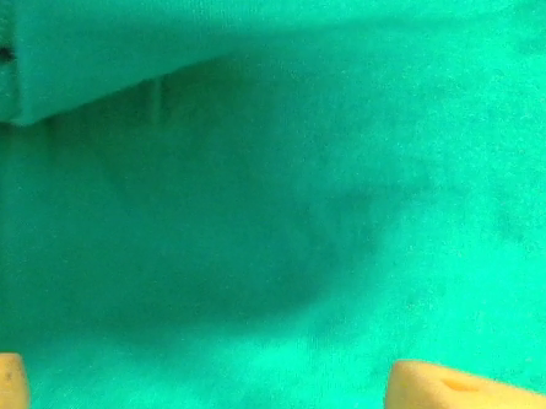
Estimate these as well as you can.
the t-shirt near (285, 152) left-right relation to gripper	Right.
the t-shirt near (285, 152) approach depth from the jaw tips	4.7 cm.
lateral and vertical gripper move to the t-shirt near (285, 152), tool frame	Right by 2.0 cm, then up by 3.0 cm.
